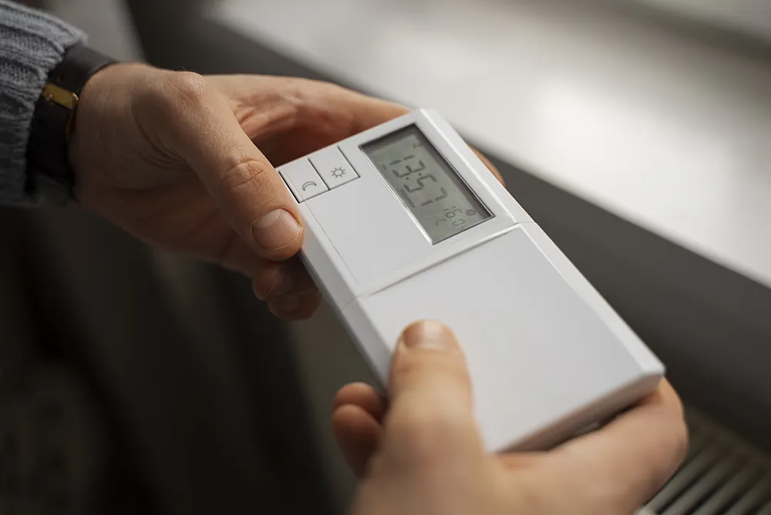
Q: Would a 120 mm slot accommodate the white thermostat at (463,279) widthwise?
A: yep
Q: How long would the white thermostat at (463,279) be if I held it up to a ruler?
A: 127 mm
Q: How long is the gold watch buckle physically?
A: 22 mm
